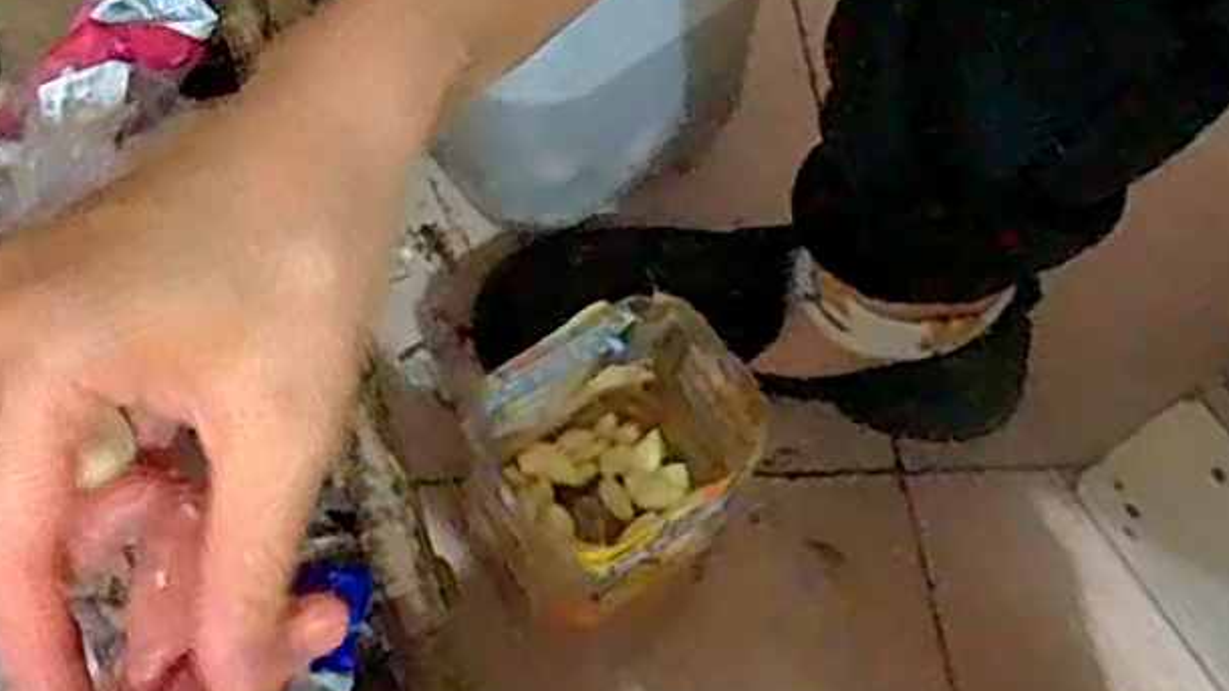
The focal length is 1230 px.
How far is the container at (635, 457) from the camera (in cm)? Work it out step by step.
Edges: (502, 526), (744, 365)
Actual size ≈ 11.7 cm
Size in pixels = √((744 − 502)² + (526 − 365)²) = 291 px
Distance = focal length × actual size ÷ size in pixels = 1230 × 11.7 ÷ 291 = 49.5 cm
